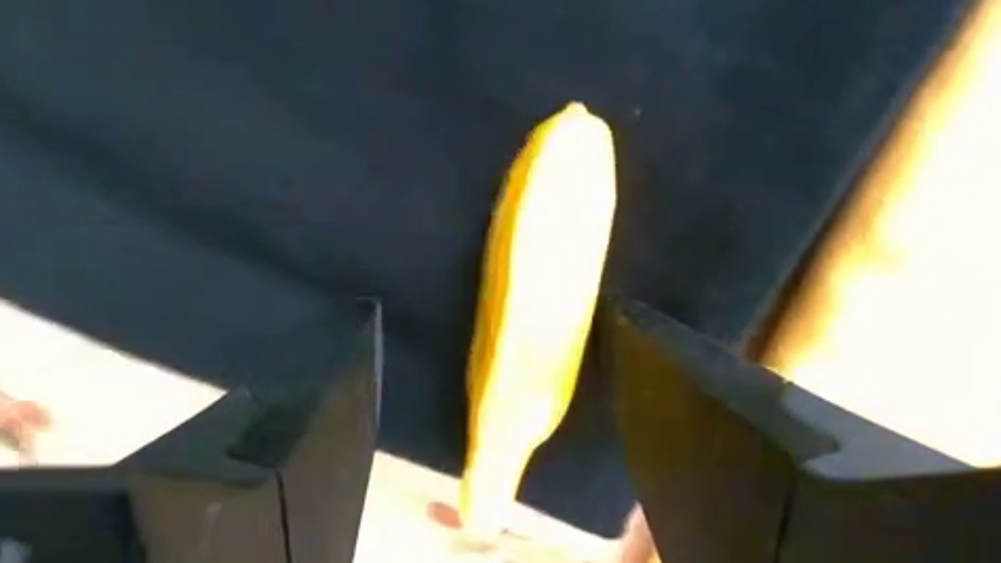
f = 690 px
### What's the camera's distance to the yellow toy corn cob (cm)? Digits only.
9.8

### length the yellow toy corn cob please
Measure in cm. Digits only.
7.3

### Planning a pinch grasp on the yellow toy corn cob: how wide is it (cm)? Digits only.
1.6

